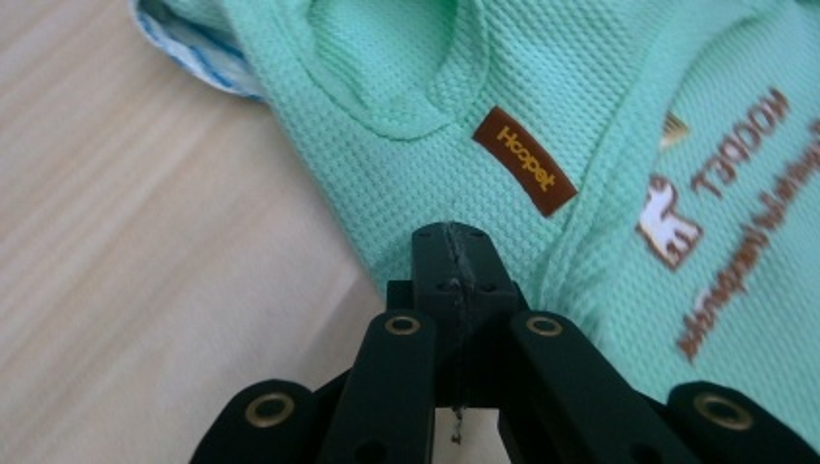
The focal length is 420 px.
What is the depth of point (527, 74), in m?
0.122
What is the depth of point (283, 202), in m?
0.121
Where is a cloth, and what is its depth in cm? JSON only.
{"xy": [673, 258], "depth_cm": 11.5}
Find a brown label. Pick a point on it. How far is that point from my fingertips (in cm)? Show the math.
Where the fingertips would meet: at (445, 260), depth: about 11.4 cm
Brown label: at (501, 136), depth: about 10.3 cm
Ahead = object depth - fingertip depth = 10.3 - 11.4 = -1.1 cm
Right of the fingertips: about 1.3 cm
Down from the fingertips: about -3.1 cm
Straight-line distance = sqrt(ahead^2 + right^2 + down^2) = sqrt((-1.1)^2 + 1.3^2 + (-3.1)^2) = 3.5 cm
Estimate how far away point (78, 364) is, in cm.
10.8
